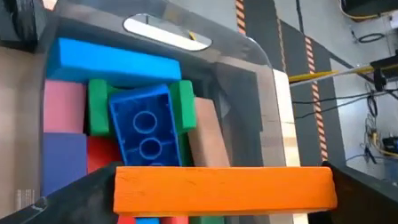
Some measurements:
the point at (321, 118) distance to camera - 2.486 meters
the point at (5, 35) distance from lens - 0.141 meters
nearer the camera, the point at (146, 134) or the orange bar at (224, 190) - The orange bar at (224, 190)
viewer distance to the point at (127, 5) - 0.136 meters
